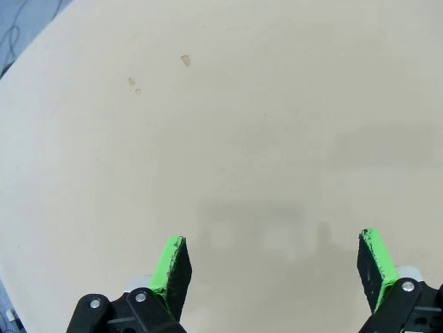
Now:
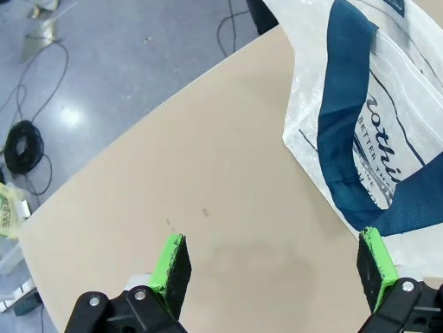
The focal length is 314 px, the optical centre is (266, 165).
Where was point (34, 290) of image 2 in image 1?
hidden
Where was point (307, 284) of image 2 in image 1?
[352, 170]
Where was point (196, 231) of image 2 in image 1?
[171, 89]
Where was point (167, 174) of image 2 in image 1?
[136, 18]
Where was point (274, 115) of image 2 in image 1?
out of view
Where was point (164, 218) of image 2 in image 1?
[126, 76]
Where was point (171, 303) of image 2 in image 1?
on the gripper
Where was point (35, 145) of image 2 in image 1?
hidden
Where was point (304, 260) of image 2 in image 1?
[345, 128]
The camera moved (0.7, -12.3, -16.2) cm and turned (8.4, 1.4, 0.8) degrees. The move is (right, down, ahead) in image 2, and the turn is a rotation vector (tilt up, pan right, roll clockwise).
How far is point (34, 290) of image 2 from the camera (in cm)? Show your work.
In image 1: hidden, so can't triangulate
Depth by eye ~ 136.4 cm
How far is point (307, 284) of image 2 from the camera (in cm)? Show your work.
In image 1: (352, 170)
Lens distortion: too large to triangulate
Depth by eye ~ 40.1 cm
